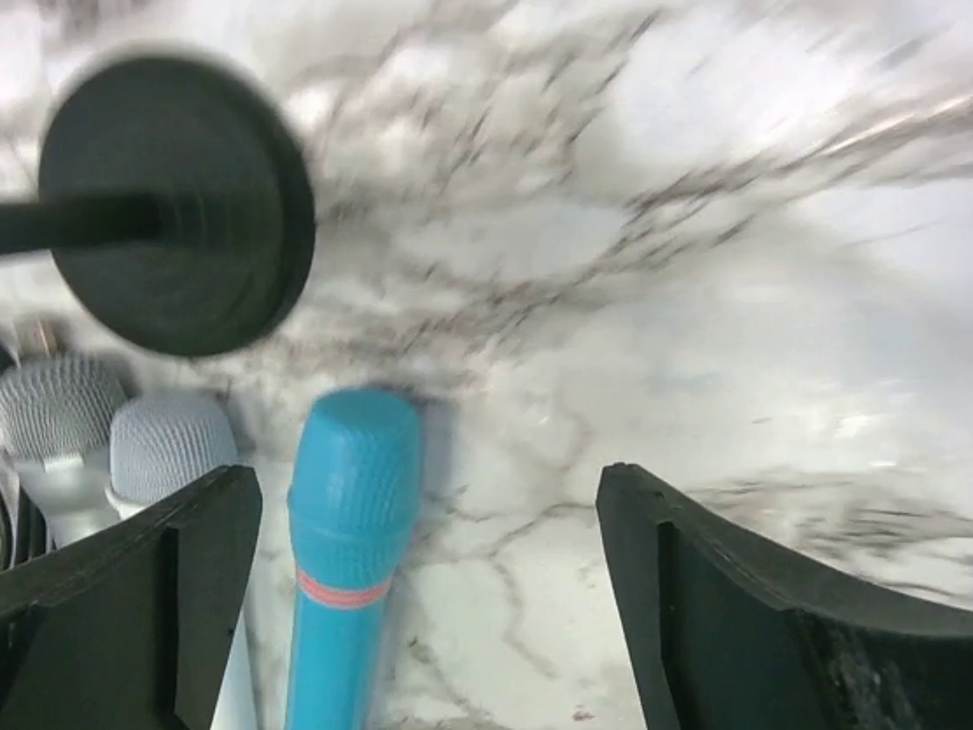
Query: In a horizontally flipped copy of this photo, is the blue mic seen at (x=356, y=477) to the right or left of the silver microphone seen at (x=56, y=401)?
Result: Left.
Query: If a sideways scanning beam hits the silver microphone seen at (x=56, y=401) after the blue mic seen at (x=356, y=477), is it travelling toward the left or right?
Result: Left.
